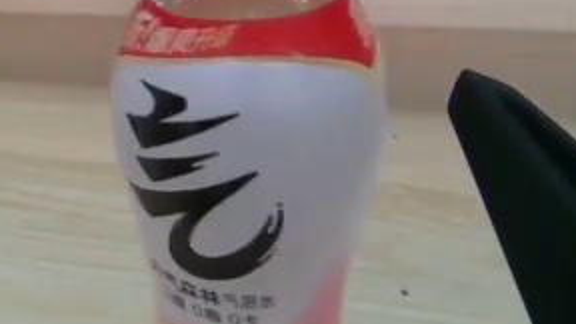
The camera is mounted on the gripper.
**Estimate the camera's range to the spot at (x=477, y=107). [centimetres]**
Approximately 12.3 cm.

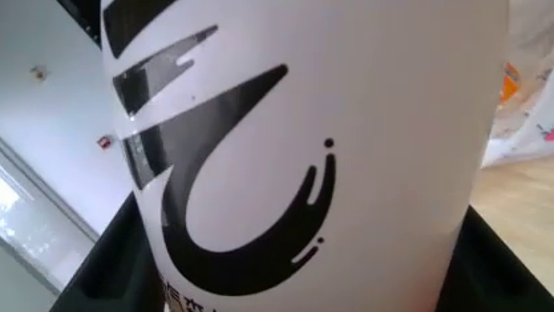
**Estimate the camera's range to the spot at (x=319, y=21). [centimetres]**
Approximately 5.6 cm.

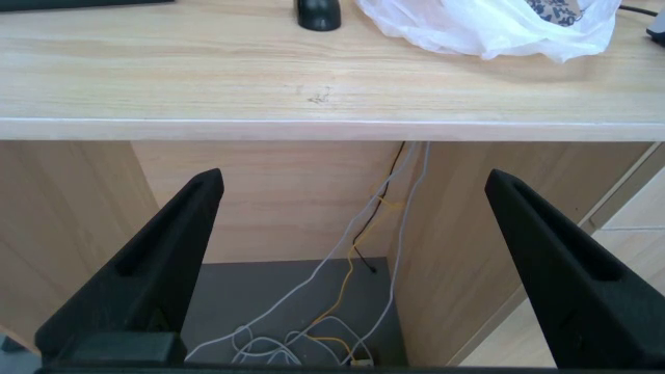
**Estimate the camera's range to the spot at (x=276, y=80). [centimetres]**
Approximately 30.1 cm.

